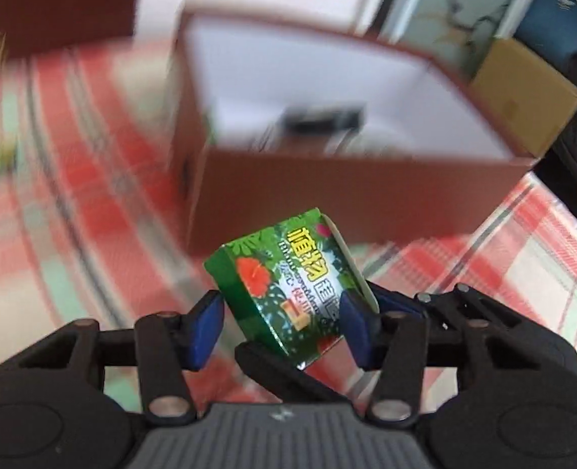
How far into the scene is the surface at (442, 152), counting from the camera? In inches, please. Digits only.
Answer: 14.6
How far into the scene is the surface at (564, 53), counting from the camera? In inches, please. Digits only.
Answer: 40.7
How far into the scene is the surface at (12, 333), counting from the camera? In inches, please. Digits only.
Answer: 6.5
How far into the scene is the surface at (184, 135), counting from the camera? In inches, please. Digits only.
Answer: 8.6
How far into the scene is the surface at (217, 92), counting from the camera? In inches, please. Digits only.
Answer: 12.8
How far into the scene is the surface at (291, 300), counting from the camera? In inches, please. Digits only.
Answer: 5.7
